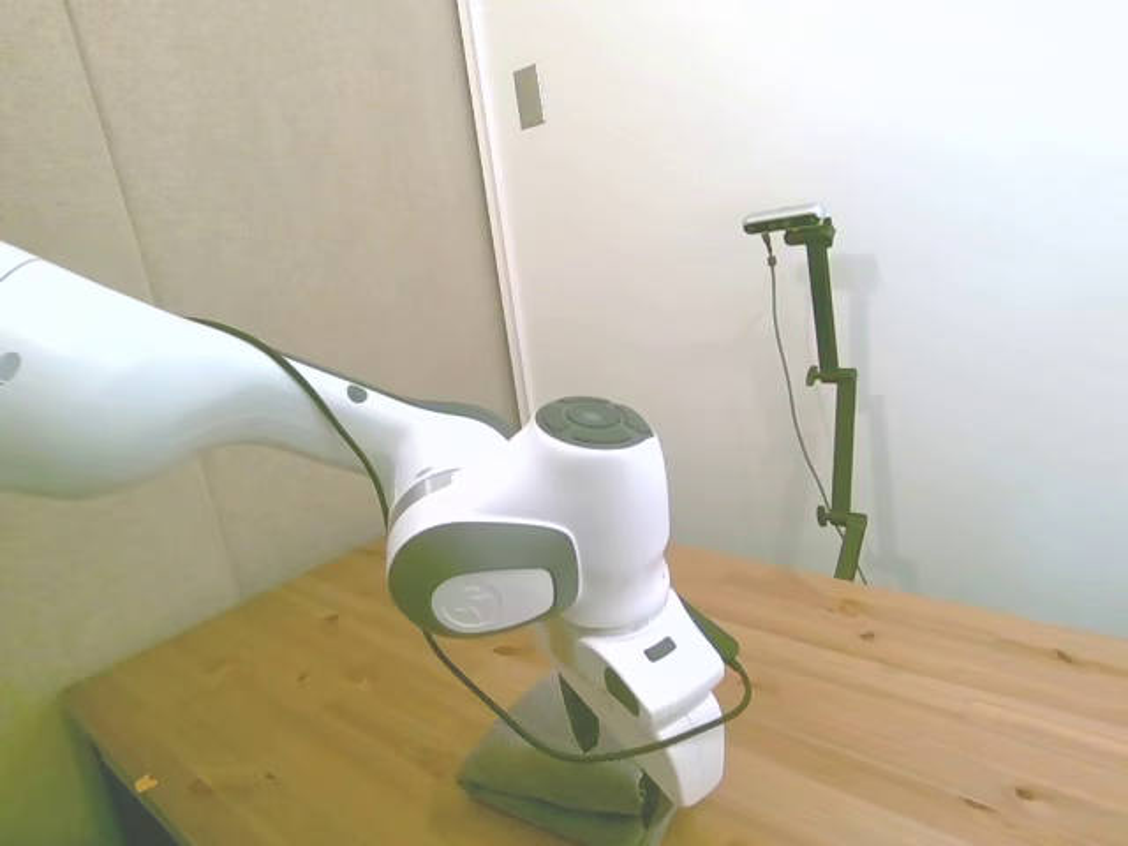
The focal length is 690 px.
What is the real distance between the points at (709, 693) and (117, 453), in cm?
36.1
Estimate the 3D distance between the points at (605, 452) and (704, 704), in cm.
18.1
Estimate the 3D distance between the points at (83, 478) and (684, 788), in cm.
37.9
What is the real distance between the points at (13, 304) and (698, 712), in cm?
42.0
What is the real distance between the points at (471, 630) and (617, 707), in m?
0.15
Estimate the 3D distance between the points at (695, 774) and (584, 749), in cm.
18.7
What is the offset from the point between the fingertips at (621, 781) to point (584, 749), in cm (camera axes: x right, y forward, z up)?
-3.0, 2.4, 1.5
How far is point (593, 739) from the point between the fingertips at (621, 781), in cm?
4.1
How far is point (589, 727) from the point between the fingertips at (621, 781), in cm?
4.9
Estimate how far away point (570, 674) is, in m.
0.54
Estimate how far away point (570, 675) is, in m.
0.54
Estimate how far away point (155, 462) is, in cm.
35.5
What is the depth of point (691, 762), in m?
0.43
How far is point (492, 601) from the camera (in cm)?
39.2
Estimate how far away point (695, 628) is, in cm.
45.1
